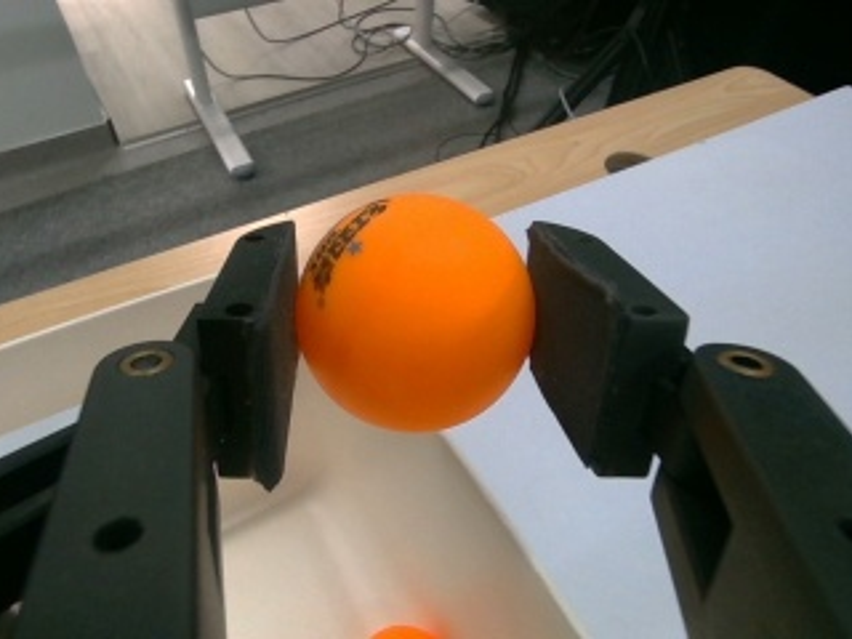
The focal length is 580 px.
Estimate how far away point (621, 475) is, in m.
0.092
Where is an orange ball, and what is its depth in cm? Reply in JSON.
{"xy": [416, 304], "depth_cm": 9.8}
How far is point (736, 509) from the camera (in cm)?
6.2
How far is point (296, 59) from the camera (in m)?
2.000
